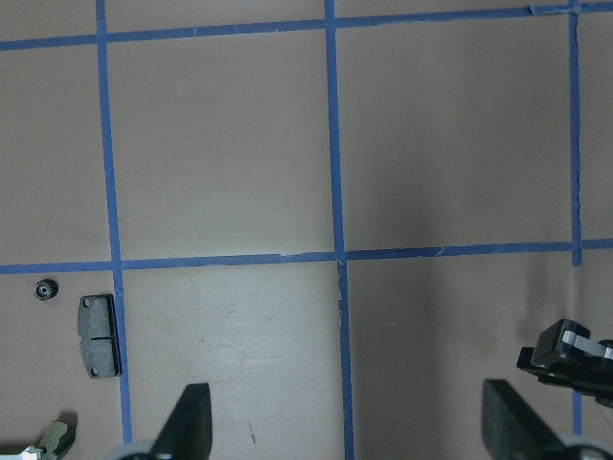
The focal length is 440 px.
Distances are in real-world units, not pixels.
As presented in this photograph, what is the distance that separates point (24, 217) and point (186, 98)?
8.60 inches

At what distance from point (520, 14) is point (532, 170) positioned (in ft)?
0.516

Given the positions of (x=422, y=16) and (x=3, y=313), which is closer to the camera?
(x=422, y=16)

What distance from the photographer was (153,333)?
1.578 feet

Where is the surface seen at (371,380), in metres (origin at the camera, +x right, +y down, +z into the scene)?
(0.066, 0.159, 0.474)

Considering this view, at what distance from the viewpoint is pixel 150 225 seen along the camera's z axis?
47.5cm

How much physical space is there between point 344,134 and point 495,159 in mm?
158

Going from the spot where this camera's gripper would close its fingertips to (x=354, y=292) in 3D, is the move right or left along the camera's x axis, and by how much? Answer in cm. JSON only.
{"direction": "right", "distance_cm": 3.6}

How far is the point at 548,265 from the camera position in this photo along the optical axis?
1.512ft

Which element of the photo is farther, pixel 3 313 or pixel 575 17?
pixel 3 313

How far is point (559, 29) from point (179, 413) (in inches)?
19.86

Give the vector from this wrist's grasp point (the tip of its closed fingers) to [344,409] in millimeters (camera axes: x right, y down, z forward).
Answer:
(25, 134, 317)

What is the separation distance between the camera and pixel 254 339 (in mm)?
477

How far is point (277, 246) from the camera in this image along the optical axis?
18.54 inches

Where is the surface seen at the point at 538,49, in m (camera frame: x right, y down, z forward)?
(0.233, -0.185, 0.450)

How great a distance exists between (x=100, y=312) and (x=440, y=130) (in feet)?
1.328

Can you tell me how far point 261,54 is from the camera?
1.512 ft

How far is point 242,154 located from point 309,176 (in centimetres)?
7.4

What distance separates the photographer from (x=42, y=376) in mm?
487

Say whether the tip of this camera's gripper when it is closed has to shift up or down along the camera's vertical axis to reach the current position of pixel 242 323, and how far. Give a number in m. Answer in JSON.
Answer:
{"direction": "down", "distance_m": 0.041}

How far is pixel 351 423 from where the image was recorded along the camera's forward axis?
0.477 meters

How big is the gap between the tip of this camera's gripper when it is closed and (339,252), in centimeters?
31.1

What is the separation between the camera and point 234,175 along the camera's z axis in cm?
46.9

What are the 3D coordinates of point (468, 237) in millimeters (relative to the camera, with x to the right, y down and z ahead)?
(166, 6, 463)
